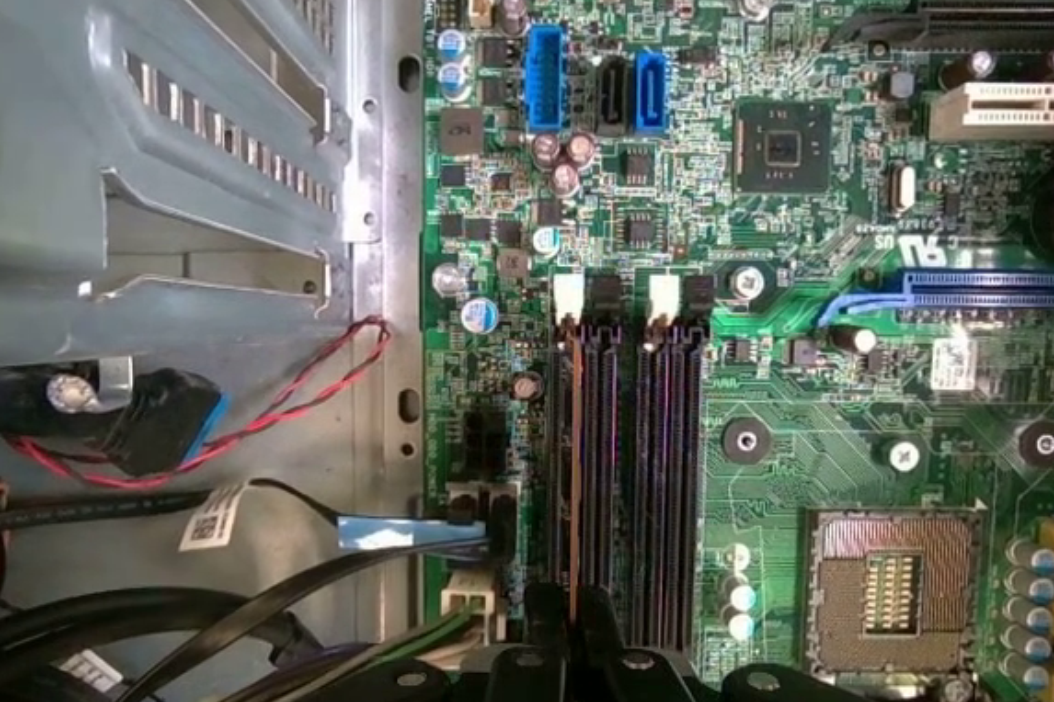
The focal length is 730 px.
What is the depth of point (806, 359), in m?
0.177
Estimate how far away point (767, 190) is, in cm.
17.5
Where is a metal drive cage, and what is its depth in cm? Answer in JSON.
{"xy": [148, 120], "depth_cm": 8.5}
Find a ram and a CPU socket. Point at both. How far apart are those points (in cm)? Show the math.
Ram: pixel (567, 467), depth ≈ 17.3 cm
CPU socket: pixel (893, 579), depth ≈ 18.3 cm
Offset in the image plane ≈ 8.9 cm
Depth offset = 18.3 - 17.3 = 1.0 cm
Total distance = √(offset in the image plane² + depth offset²) = √(8.9² + 1.0²) = 9.0 cm
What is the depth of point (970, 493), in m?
0.182
